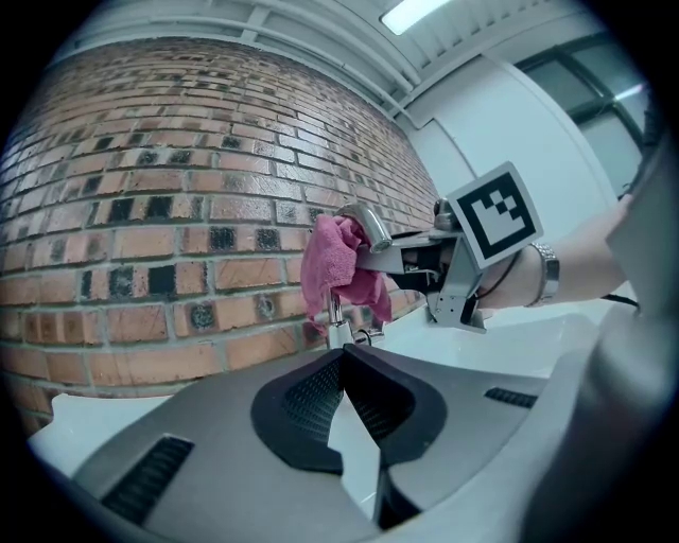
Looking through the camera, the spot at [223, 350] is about 19.2 centimeters away.
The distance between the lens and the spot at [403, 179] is 78.6 centimeters.
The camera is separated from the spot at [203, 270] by 20.1 centimeters.
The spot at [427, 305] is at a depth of 51.8 centimeters.
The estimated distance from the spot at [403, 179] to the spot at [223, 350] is 100.4 centimeters.
